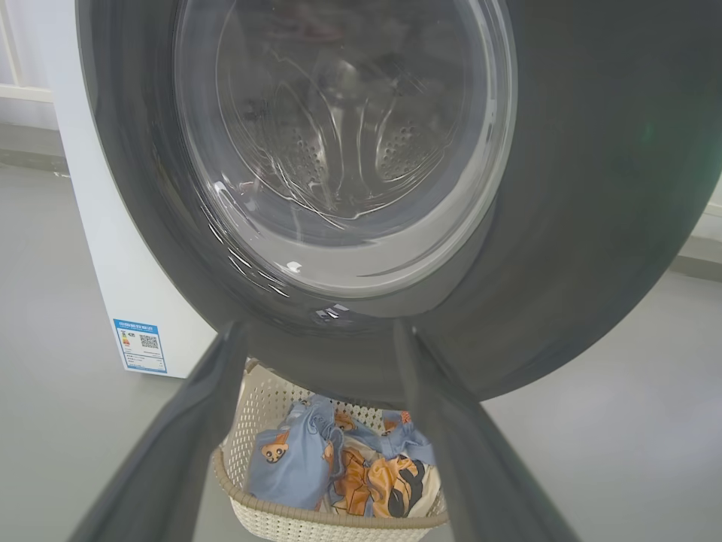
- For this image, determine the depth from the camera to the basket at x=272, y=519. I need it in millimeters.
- Depth: 362 millimeters.
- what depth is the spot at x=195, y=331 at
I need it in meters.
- 0.535 meters or so.
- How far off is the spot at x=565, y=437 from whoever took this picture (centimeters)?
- Around 68.2 centimeters.
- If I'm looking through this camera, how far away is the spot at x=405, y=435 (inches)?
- The spot at x=405, y=435 sits about 19.2 inches away.
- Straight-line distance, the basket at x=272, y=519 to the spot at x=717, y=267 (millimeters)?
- Looks like 1778 millimeters.
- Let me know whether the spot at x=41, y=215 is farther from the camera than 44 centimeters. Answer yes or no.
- Yes
